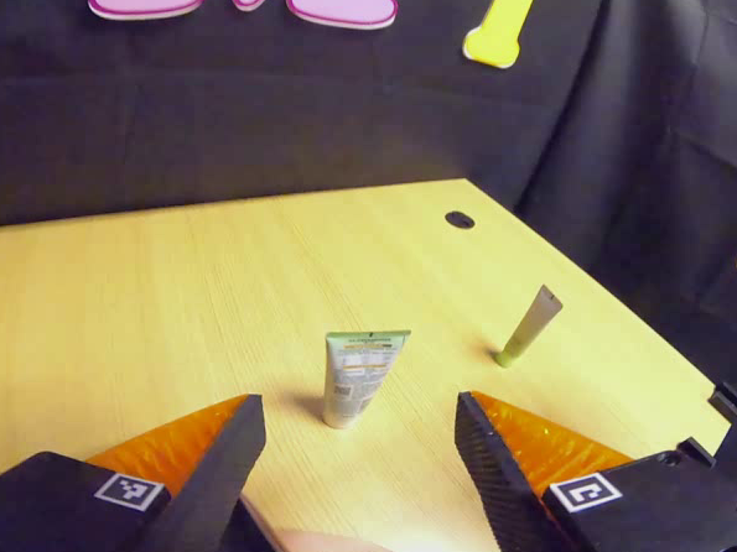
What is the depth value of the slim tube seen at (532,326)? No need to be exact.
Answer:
Approx. 39 centimeters
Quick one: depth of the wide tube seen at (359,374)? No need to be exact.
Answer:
Approx. 30 centimeters
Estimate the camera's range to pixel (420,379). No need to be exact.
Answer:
Approx. 41 centimeters
